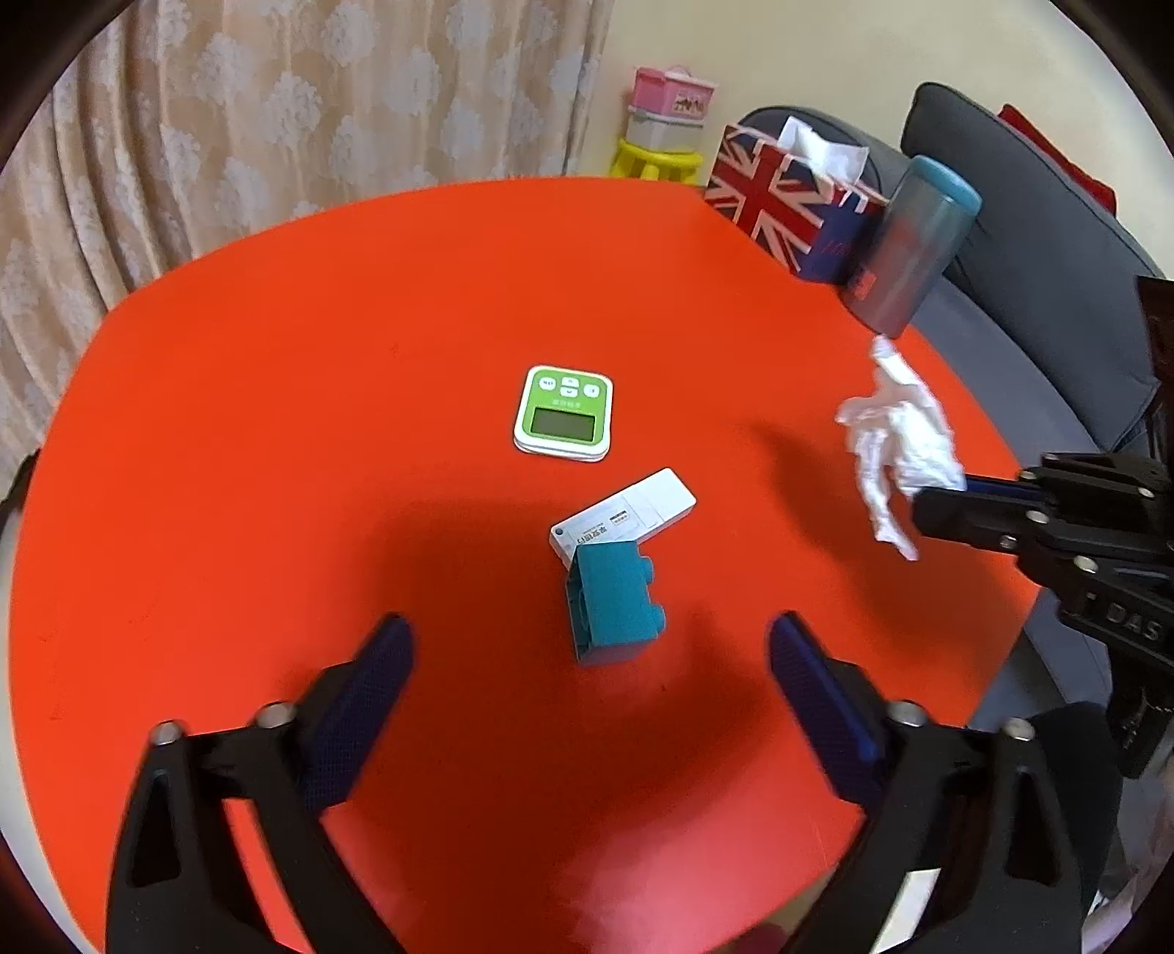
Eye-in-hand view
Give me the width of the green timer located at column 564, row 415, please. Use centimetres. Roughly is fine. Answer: 4 cm
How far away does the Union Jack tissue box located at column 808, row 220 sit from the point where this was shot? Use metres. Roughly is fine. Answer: 0.29 m
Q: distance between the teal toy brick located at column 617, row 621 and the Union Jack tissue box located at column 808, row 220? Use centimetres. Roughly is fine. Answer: 35 cm
